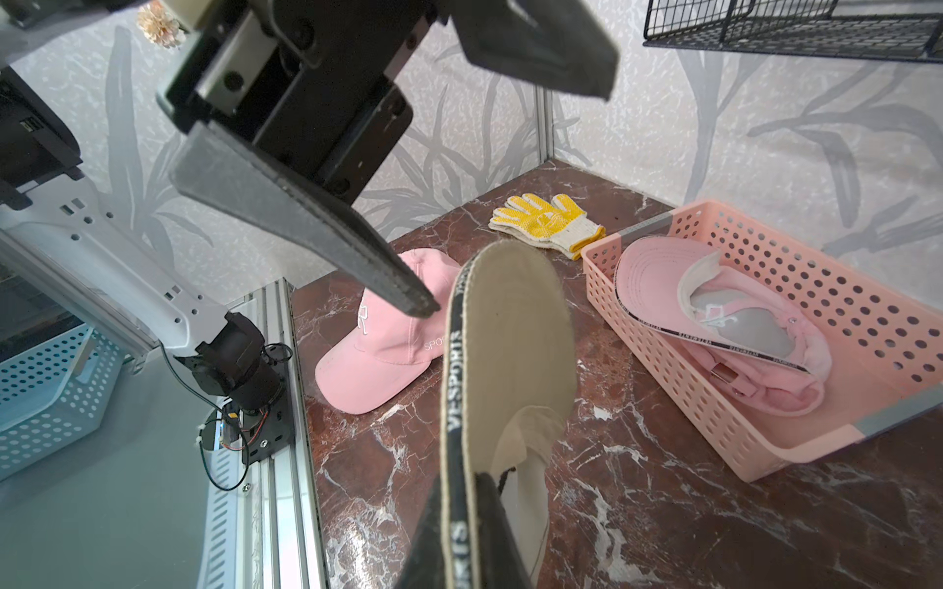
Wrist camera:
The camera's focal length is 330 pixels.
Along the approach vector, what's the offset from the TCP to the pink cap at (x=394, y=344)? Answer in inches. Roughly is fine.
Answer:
~13 in
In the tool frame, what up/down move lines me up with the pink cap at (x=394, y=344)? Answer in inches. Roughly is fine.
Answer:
7 in down
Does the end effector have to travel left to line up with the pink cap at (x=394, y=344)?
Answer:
Yes
